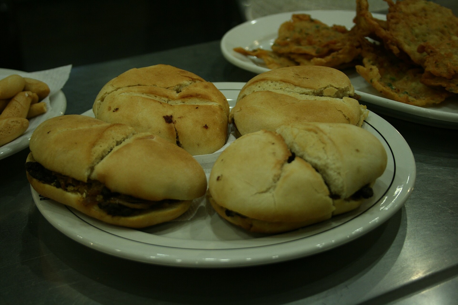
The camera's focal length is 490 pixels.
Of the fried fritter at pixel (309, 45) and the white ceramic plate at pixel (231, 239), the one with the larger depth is the fried fritter.
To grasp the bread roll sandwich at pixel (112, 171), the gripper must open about 6.3 cm.
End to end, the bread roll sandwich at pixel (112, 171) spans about 11.5 cm.
